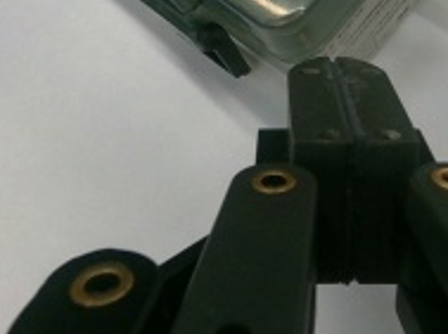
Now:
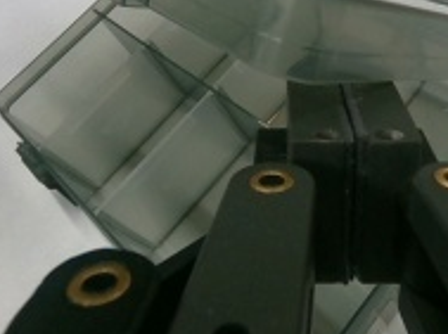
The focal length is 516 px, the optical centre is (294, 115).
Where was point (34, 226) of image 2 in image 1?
out of view
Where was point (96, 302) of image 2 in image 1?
on the gripper
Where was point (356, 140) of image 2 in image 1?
on the gripper
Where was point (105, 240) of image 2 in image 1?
out of view
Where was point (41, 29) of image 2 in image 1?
out of view
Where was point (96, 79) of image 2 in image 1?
out of view
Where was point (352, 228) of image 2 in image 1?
on the gripper
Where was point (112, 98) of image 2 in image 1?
out of view
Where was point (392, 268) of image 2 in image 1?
on the gripper
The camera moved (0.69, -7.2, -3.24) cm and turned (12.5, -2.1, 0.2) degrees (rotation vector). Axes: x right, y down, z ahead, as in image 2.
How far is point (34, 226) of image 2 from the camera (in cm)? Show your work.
In image 1: out of view, so can't triangulate
Depth by eye: about 24.4 cm
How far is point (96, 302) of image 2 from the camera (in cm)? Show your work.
In image 1: it moves with the camera, so can't triangulate
Depth by eye: about 5.8 cm
